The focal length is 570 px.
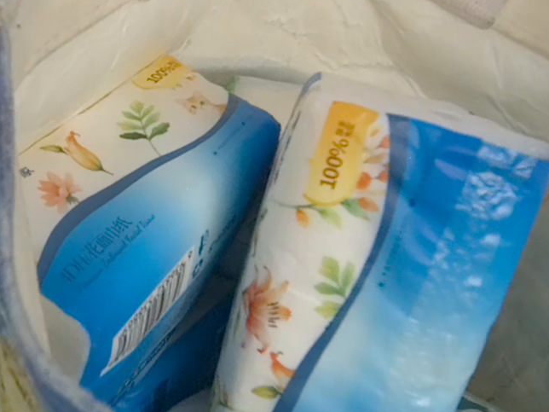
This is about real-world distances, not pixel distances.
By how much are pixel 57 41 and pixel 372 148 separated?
10.4cm

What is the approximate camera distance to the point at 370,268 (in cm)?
18.6

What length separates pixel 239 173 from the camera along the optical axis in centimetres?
21.0

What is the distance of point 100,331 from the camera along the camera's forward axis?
171 mm

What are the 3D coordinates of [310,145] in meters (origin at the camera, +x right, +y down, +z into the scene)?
(0.009, -0.018, 0.189)

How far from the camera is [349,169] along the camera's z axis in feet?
0.616

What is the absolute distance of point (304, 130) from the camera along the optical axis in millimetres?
191

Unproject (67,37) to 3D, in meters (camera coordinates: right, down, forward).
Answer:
(-0.069, -0.053, 0.180)

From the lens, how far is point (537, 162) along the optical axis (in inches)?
7.45

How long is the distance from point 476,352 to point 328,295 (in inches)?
1.71

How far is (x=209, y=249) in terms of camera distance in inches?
7.95

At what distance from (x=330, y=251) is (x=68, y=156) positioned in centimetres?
9.3

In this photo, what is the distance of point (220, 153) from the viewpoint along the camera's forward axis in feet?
0.687

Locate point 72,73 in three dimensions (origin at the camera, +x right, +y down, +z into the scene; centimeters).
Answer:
(-7.2, -4.4, 19.1)

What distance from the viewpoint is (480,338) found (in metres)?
0.191
